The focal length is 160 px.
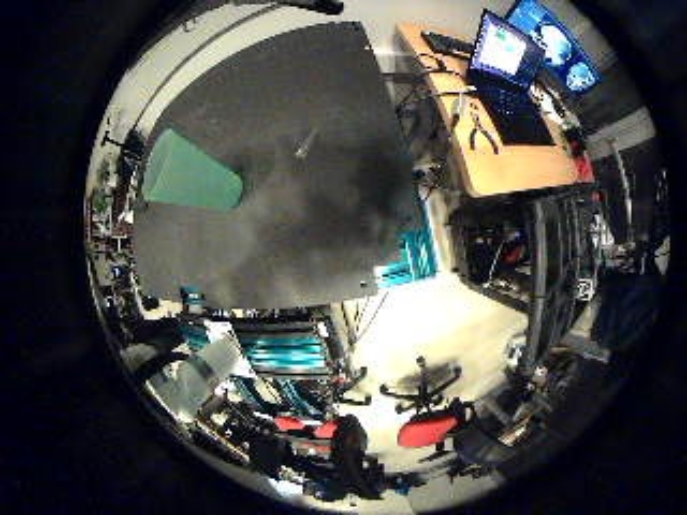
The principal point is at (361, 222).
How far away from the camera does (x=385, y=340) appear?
3.803 feet

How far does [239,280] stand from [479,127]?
645 mm

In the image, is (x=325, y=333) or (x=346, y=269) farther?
(x=325, y=333)

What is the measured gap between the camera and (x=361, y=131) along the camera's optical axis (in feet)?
0.95

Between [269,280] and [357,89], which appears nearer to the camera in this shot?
[269,280]

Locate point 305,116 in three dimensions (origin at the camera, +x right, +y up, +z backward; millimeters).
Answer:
(-145, 211, -283)

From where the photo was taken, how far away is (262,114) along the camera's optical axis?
0.903 feet

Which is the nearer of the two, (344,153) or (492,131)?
(344,153)

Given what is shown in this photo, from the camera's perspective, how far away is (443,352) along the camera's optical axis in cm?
118.4

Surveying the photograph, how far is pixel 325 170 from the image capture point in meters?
0.27

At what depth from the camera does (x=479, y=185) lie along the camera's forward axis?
12.64 inches

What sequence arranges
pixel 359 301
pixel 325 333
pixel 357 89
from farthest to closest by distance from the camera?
pixel 359 301 > pixel 325 333 > pixel 357 89

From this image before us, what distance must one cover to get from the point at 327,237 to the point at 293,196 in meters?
0.10

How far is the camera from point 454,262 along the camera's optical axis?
129.6 centimetres

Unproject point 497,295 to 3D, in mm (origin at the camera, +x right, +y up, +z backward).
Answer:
(694, -436, -740)

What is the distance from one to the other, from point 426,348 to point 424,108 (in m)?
1.93

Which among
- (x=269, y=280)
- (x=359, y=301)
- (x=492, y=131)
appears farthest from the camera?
(x=359, y=301)

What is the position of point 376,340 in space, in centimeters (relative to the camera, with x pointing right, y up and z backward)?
(0.5, -100.6, -115.4)

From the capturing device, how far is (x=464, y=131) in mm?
336

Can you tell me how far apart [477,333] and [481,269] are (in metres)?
0.76

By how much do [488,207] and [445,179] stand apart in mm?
476

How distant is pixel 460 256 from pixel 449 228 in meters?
0.25

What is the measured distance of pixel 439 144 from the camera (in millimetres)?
1036
